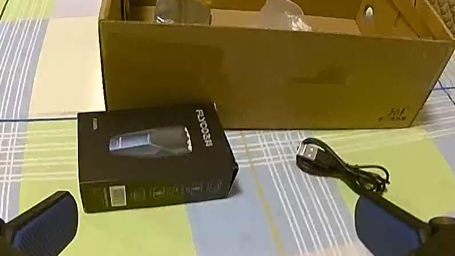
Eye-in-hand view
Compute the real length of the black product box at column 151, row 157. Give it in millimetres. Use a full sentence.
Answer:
In real life, the black product box at column 151, row 157 is about 123 mm long.
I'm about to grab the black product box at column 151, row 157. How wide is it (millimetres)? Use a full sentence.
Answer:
Measured across, the black product box at column 151, row 157 comes to 83 mm.
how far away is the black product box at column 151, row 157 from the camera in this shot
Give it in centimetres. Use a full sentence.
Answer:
The black product box at column 151, row 157 appears at a camera distance of 33.2 cm.
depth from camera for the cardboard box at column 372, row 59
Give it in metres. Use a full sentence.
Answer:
The range from the camera to the cardboard box at column 372, row 59 is 0.364 m.
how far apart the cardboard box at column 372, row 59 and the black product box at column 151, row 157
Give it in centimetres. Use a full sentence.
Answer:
distance from the cardboard box at column 372, row 59 to the black product box at column 151, row 157 is roughly 21.0 cm
